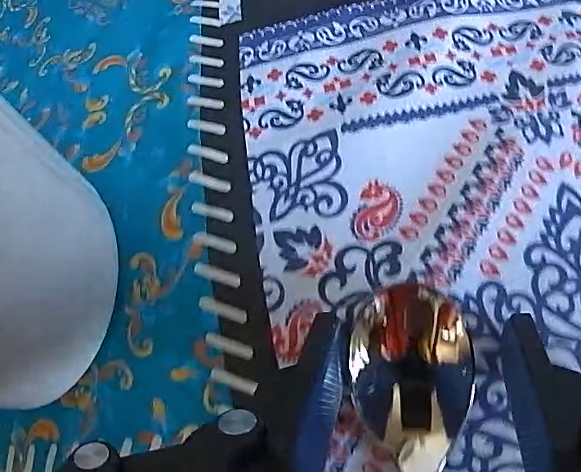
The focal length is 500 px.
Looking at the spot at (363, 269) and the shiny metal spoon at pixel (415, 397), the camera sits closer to the shiny metal spoon at pixel (415, 397).
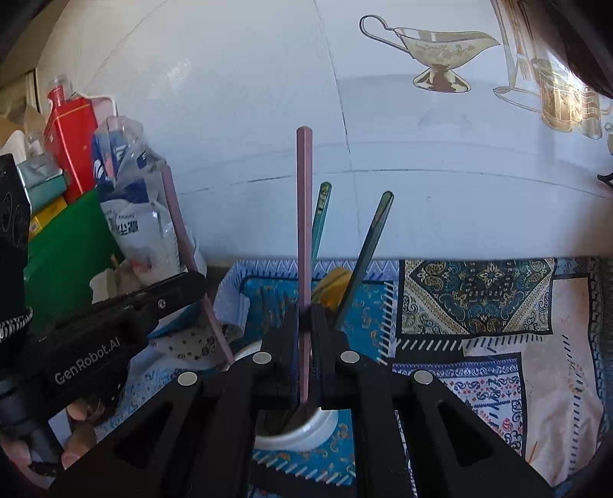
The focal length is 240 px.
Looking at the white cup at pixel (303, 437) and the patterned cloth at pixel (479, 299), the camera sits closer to the white cup.
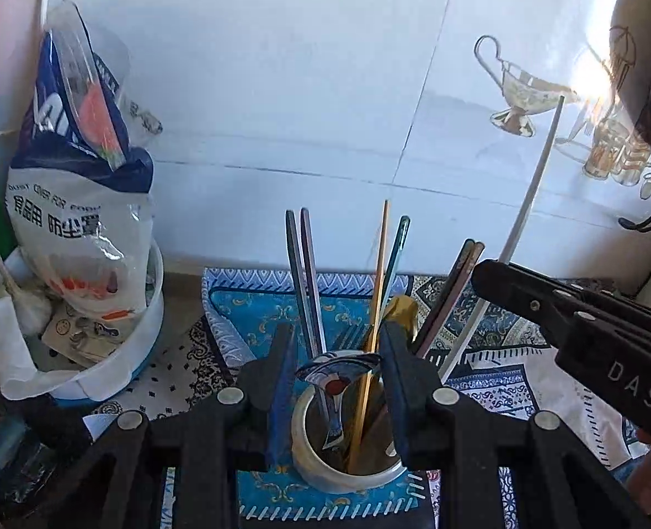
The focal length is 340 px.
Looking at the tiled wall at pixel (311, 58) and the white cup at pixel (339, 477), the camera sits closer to the white cup.
